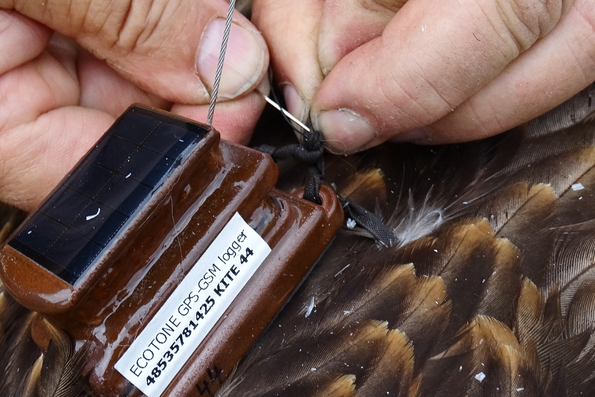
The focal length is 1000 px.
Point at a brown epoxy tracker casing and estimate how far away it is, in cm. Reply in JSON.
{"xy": [150, 272], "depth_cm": 17.2}
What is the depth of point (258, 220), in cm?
18.4
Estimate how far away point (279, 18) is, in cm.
21.5
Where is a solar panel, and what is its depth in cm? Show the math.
Position in the image: (105, 190)
Opposite edges: (36, 261), (179, 119)
Span in pixels = √((179 - 36)² + (261 - 119)²) = 202 px
Physical span ≈ 3.4 cm
Depth = focal length × physical span / span in pixels = 1000 × 3.4 / 202 = 16.8 cm
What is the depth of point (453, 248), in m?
0.195
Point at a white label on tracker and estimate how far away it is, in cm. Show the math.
Position in the image: (192, 308)
Opposite edges: (136, 385), (253, 230)
Span in pixels = √((253 - 136)² + (385 - 230)²) = 194 px
Physical span ≈ 3.4 cm
Depth = focal length × physical span / span in pixels = 1000 × 3.4 / 194 = 17.5 cm
